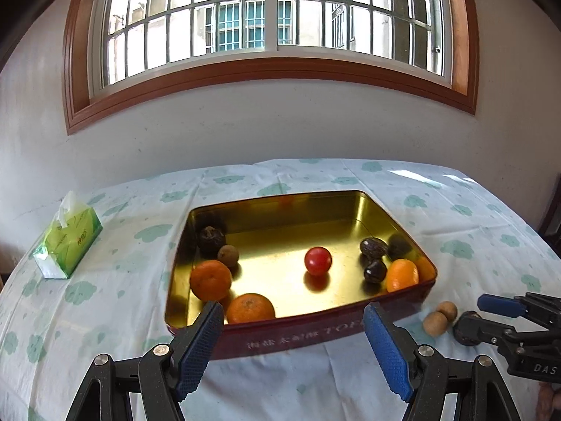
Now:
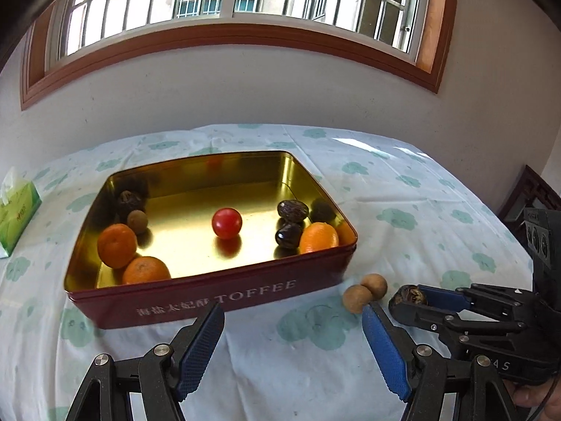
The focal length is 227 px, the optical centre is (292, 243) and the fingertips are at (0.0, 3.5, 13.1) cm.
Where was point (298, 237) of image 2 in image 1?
[383, 273]
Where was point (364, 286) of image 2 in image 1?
[441, 312]
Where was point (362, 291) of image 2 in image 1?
[440, 317]
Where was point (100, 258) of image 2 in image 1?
[193, 292]
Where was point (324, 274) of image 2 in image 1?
[408, 304]
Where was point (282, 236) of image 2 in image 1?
[370, 272]
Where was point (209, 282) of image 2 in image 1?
[320, 318]
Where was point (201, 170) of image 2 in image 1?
[279, 209]
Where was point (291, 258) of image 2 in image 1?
[387, 294]
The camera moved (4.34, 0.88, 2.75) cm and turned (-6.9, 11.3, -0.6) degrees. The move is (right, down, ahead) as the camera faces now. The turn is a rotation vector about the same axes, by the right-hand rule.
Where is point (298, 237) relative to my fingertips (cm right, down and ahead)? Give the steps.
Match in image 1: (383, 273)
Lens distortion: too large to triangulate
Estimated depth ≈ 21.1 cm
Right of the camera = (x − centre x) × depth ÷ focal length = (298 − 292) × 21.1 ÷ 227 = 0.6 cm
Down from the camera = (y − centre y) × depth ÷ focal length = (237 − 243) × 21.1 ÷ 227 = -0.6 cm
Offset = (right, down, depth) − fingertips = (0.6, -0.6, 21.1) − (0.0, 3.5, 13.1) = (0.6, -4.1, 8.0) cm
Is that point where the fingertips would close? no
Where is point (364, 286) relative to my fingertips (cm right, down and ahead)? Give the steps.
Match in image 1: (441, 312)
Lens distortion: too large to triangulate
Estimated depth ≈ 17.7 cm
Right of the camera ≈ 5.8 cm
Down from the camera ≈ 3.5 cm
Offset = (right, down, depth) − fingertips = (5.8, 3.5, 17.7) − (0.0, 3.5, 13.1) = (5.8, 0.0, 4.6) cm
Is that point where the fingertips would close? no
